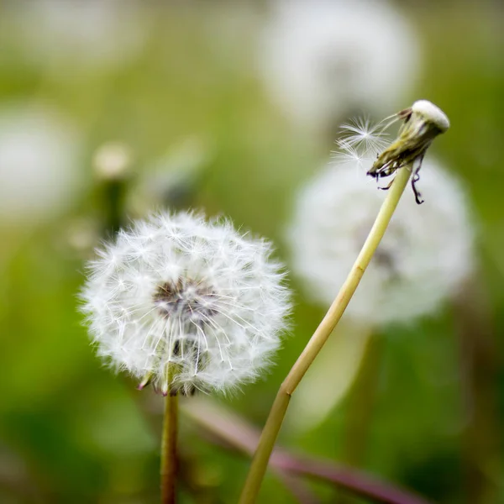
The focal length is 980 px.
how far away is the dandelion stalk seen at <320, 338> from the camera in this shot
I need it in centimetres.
roughly 20.2 cm
